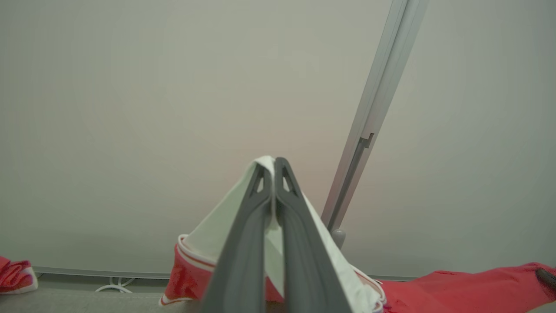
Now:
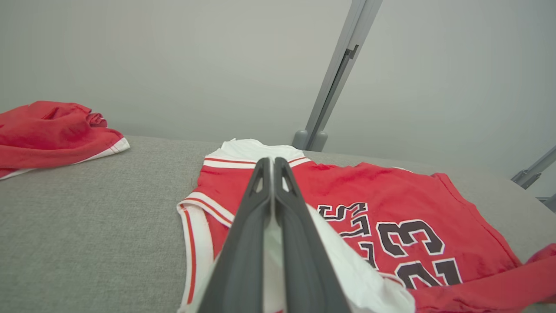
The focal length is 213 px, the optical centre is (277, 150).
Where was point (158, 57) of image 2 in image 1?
[138, 157]
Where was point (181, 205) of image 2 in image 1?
out of view
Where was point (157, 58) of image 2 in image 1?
[137, 159]
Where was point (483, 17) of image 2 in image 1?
[506, 96]
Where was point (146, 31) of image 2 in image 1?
[125, 131]
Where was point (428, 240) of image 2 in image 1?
out of view
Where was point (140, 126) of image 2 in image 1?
[110, 235]
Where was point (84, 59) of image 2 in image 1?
[47, 162]
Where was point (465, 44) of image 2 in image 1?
[491, 124]
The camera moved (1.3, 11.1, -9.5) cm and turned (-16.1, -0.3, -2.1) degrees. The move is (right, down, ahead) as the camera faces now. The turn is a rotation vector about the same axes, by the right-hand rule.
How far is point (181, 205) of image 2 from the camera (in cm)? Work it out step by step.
Same point in image 1: out of view, so can't triangulate
Depth by eye: about 23.0 cm
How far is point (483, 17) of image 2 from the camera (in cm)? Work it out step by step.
Same point in image 1: (506, 96)
Lens distortion: too large to triangulate
Depth by eye: about 49.9 cm
